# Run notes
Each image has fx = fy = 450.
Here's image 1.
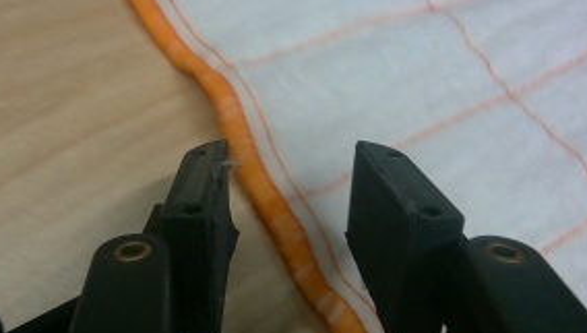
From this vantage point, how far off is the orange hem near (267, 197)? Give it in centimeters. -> 12.2 cm
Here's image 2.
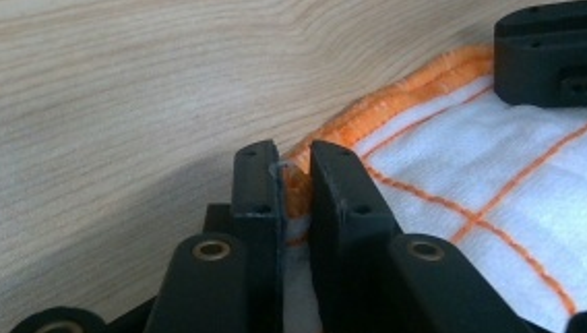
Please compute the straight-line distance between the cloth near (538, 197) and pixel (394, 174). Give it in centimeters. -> 2.9 cm
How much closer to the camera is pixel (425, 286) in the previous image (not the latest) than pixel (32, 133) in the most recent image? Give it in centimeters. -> 2.1 cm
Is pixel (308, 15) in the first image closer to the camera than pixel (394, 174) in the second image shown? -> Nope
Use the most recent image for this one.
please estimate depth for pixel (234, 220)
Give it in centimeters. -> 7.5 cm
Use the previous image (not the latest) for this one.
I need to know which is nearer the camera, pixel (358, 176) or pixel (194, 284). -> Pixel (194, 284)
